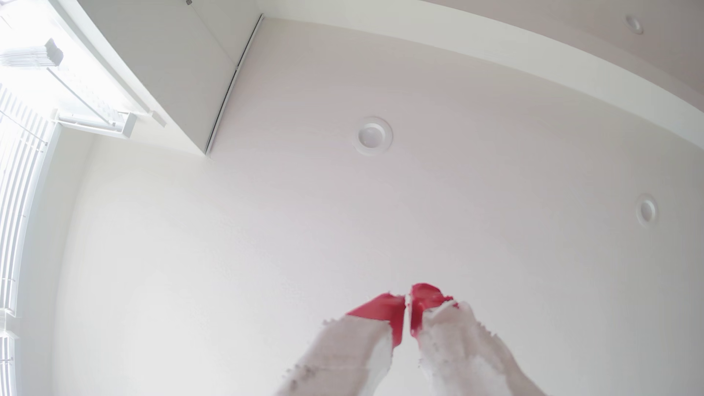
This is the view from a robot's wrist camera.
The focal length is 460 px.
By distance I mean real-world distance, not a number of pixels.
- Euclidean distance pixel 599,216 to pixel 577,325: 19.1 centimetres
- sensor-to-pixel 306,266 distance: 68.8 centimetres
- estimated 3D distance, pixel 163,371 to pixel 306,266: 32.7 centimetres
